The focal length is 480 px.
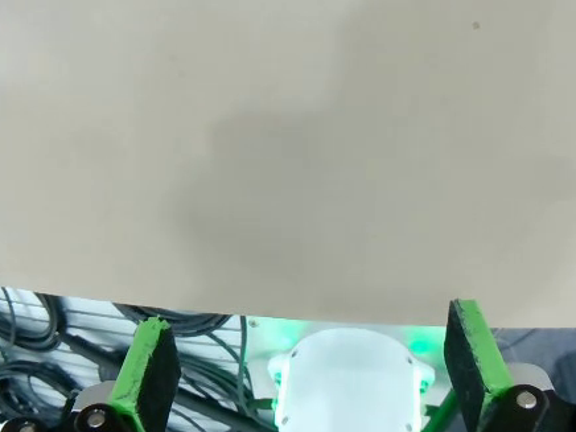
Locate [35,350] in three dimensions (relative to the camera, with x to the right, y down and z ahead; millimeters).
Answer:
(-362, 192, 601)

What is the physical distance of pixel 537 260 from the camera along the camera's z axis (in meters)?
0.24

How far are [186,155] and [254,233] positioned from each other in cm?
5.7

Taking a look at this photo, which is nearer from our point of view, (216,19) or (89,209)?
(216,19)

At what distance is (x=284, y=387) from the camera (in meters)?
0.49

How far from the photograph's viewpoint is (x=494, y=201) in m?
0.23

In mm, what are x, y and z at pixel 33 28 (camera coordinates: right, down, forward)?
(-132, -96, 210)

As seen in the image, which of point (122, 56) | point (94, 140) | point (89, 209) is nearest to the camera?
point (122, 56)

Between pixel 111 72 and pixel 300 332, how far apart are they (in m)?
0.36

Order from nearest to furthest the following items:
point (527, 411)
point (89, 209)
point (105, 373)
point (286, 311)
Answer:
point (527, 411), point (89, 209), point (286, 311), point (105, 373)

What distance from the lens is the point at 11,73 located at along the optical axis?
0.23 meters

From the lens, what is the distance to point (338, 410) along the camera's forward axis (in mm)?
425

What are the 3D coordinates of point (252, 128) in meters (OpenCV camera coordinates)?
(-0.017, -0.042, 0.226)

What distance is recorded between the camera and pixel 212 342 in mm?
552

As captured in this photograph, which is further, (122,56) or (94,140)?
(94,140)

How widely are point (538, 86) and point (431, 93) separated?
51mm

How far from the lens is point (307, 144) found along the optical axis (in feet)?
0.74

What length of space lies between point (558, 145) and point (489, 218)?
53 millimetres

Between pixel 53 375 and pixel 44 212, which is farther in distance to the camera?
pixel 53 375

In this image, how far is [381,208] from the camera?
240 mm

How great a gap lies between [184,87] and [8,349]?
24.75 inches

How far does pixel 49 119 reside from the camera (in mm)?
239

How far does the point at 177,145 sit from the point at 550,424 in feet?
0.67
